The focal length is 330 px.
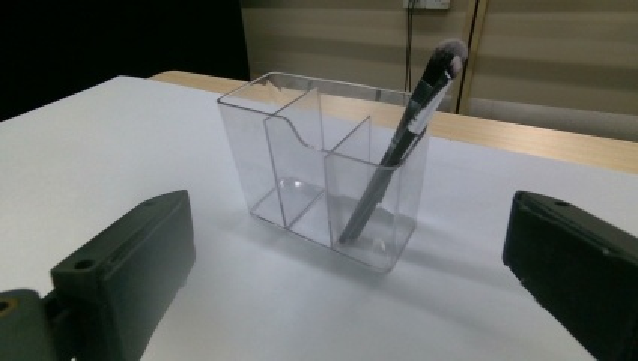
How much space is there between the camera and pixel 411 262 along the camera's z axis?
8.66 inches

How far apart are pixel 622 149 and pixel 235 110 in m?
0.39

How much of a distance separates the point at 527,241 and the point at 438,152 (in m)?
0.25

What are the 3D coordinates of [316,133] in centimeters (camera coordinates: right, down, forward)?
(-0.1, -3.6, 24.9)

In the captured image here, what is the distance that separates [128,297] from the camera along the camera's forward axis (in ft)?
0.20

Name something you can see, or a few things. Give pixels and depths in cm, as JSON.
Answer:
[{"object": "organizer", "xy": [301, 166], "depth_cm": 19.9}]

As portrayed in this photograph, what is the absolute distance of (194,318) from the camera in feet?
0.66

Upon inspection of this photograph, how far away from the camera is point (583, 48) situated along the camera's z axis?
1.10 meters

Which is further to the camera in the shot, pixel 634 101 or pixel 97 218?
pixel 634 101

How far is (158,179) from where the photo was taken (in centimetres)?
32.2

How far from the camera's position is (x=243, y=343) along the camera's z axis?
18.6cm

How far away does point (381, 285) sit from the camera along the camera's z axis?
208 millimetres

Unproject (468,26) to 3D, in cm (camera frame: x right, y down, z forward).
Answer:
(56.6, -57.9, 121.4)

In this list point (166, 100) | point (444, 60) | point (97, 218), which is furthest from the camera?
point (166, 100)

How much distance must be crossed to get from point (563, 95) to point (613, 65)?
0.507 feet

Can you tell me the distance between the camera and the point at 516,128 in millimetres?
383

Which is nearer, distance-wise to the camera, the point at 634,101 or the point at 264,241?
the point at 264,241

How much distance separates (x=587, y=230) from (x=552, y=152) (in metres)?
0.34
